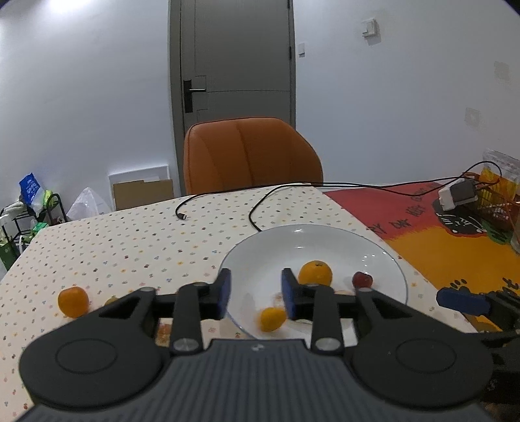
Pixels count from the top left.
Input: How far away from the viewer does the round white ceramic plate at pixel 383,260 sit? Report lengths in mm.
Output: 267 mm
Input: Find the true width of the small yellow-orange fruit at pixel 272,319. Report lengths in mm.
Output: 26 mm
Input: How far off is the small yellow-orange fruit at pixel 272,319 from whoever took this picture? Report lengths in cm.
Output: 20.3 cm
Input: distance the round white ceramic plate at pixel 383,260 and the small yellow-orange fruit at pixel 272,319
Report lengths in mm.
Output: 162 mm
